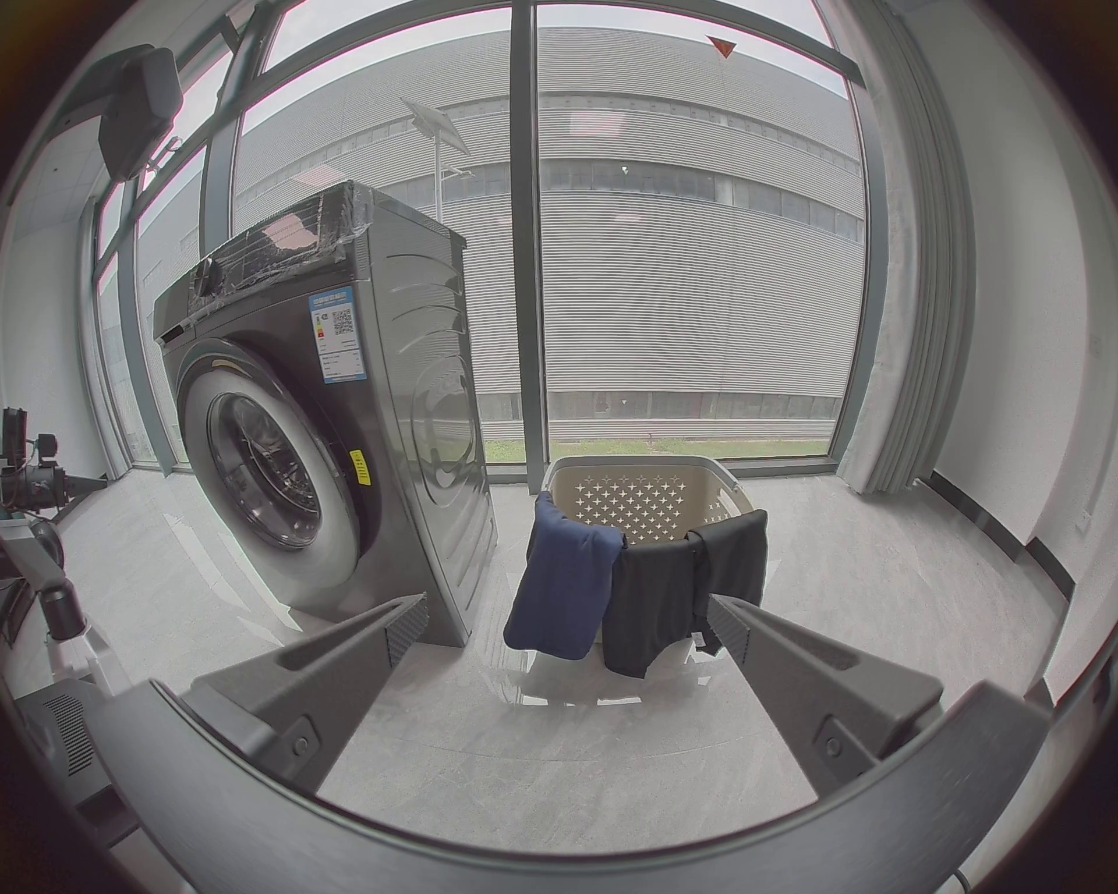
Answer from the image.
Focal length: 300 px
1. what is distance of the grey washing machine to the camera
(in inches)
Approx. 11.6 inches.
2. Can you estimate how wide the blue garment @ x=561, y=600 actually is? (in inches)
Approx. 5.3 inches.
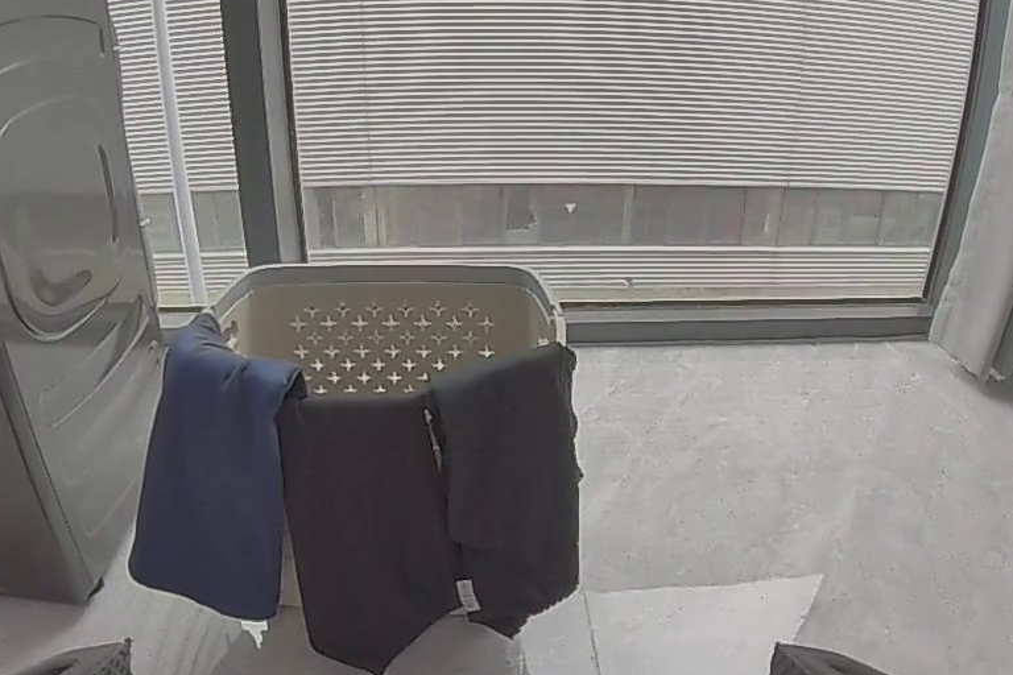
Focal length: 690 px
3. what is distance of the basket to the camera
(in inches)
Approx. 34.3 inches.
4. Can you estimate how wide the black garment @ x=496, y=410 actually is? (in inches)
Approx. 4.8 inches.
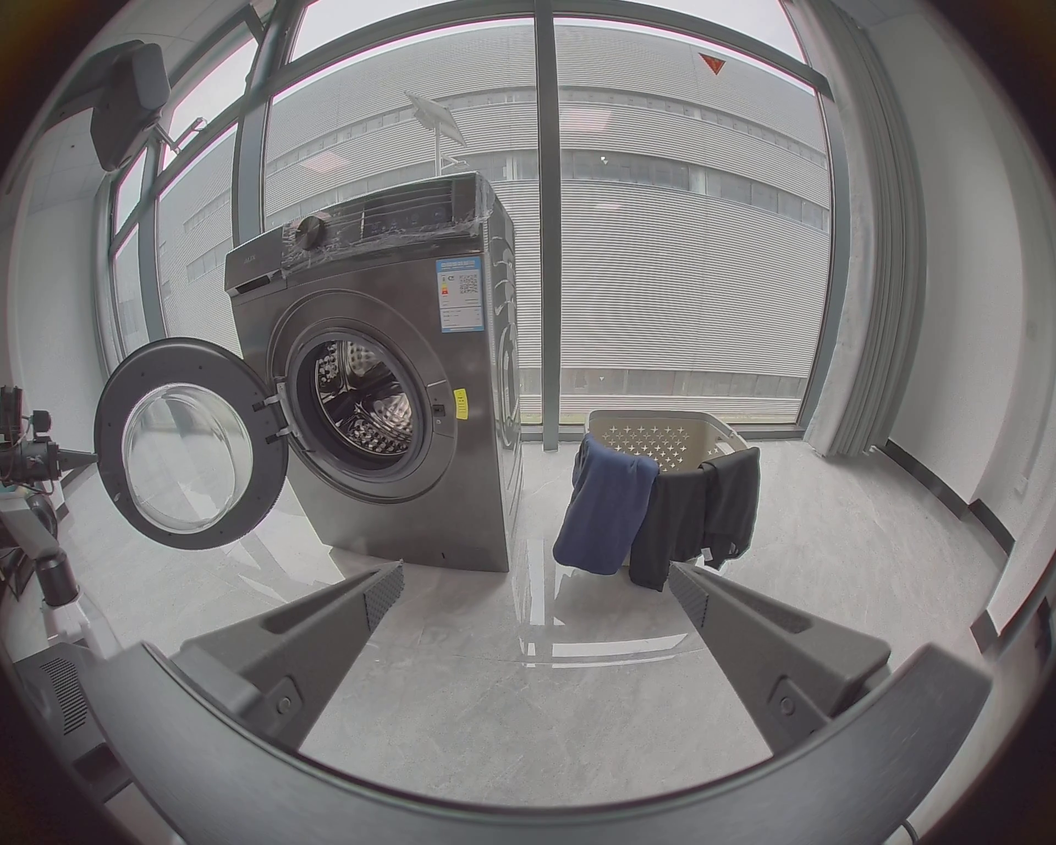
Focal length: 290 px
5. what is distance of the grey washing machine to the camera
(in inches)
Approx. 16.2 inches.
